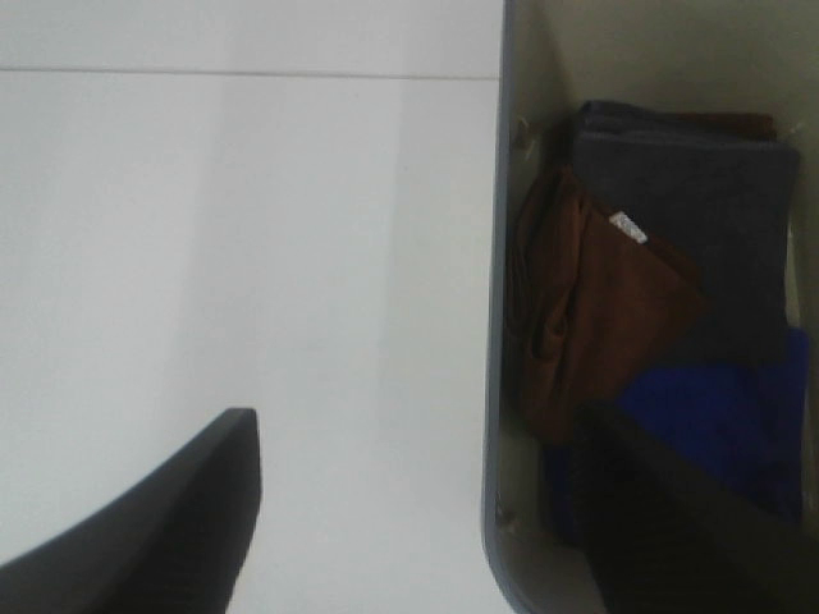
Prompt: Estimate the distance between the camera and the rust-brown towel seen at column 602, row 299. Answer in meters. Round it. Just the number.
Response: 0.41

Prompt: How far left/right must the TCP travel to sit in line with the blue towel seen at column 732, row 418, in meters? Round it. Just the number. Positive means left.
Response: -0.22

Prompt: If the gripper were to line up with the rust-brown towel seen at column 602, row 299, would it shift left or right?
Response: right

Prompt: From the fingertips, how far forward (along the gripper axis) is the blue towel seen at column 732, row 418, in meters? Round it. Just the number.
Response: 0.27

